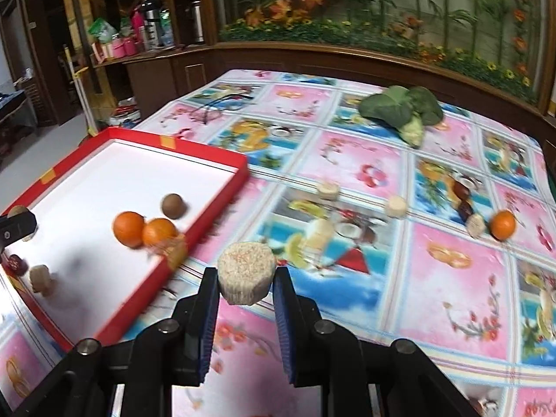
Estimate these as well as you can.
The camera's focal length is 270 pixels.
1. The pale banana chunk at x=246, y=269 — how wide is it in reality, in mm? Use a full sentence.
The real width of the pale banana chunk at x=246, y=269 is roughly 24 millimetres.
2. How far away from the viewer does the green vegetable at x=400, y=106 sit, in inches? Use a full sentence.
Looking through the camera, the green vegetable at x=400, y=106 is about 13.1 inches away.
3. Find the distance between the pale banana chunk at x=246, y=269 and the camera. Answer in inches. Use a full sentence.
Looking through the camera, the pale banana chunk at x=246, y=269 is about 4.3 inches away.
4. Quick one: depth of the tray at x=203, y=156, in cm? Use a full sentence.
In this image, the depth of the tray at x=203, y=156 is roughly 32.5 centimetres.
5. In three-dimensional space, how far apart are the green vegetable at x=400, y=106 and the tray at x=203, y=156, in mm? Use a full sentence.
Taking depth into account, the green vegetable at x=400, y=106 and the tray at x=203, y=156 are 298 millimetres apart.
